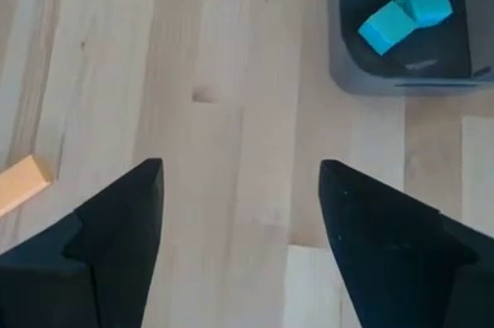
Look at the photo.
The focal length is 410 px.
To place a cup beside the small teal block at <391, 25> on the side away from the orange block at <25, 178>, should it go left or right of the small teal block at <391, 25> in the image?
Right.
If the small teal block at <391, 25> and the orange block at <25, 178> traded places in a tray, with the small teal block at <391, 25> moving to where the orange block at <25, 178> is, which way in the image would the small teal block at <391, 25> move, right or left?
Left.
